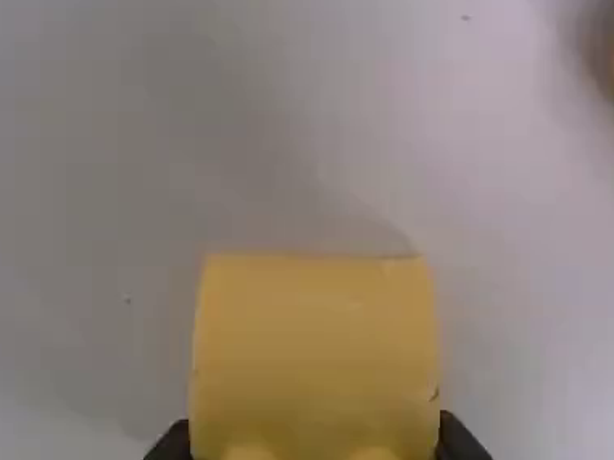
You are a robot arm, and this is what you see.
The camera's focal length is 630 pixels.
To face the yellow block near (315, 351) head-on, the hand should translate 0.0 cm left and 2.6 cm up.
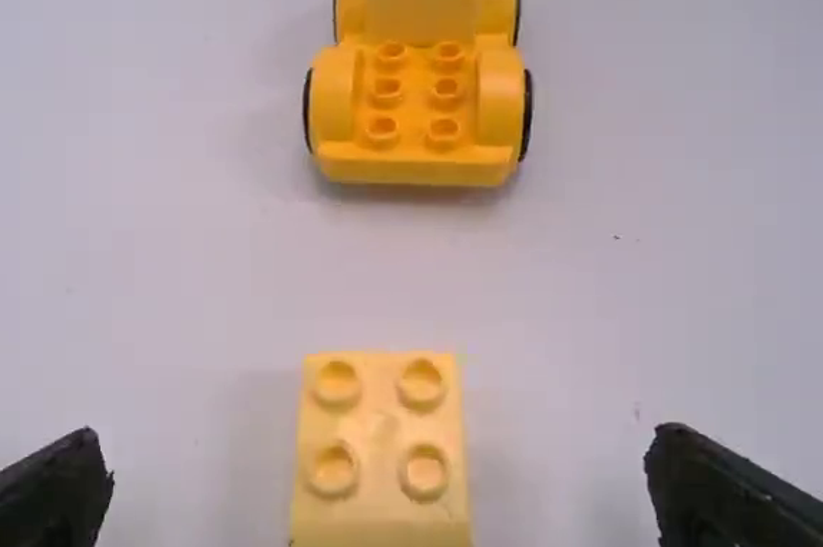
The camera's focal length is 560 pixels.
To face the small yellow block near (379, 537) head-on, the hand should translate 0.0 cm left and 1.1 cm down.
